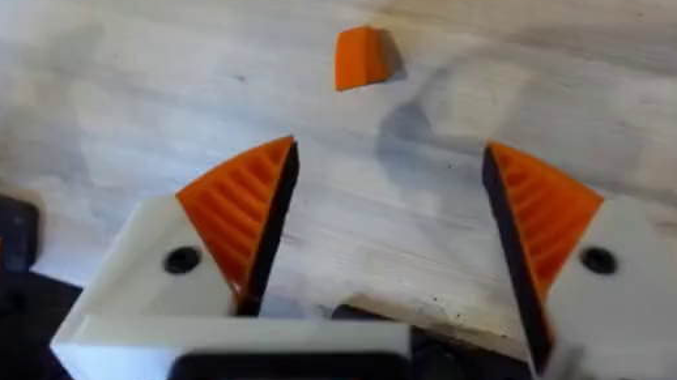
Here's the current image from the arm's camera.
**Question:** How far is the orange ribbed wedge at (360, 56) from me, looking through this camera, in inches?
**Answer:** 13.1 inches

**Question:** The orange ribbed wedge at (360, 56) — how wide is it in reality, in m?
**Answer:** 0.035 metres

